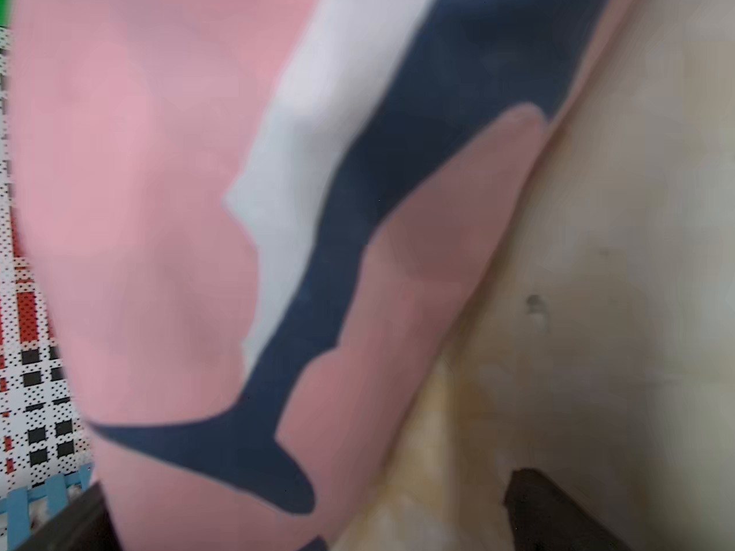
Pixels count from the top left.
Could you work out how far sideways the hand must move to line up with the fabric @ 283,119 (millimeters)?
left 4 mm
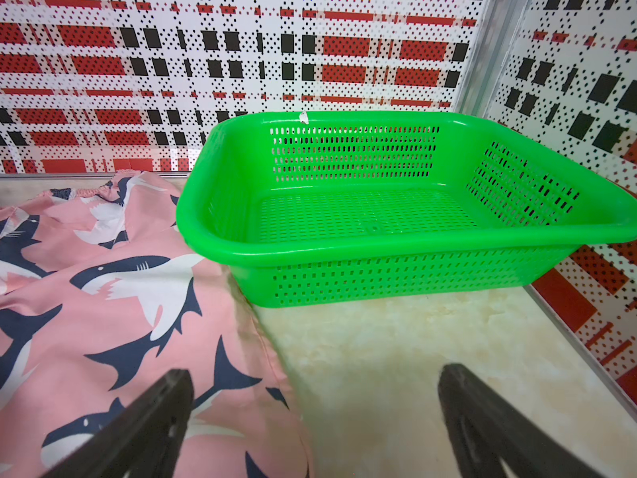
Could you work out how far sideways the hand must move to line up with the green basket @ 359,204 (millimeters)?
right 68 mm
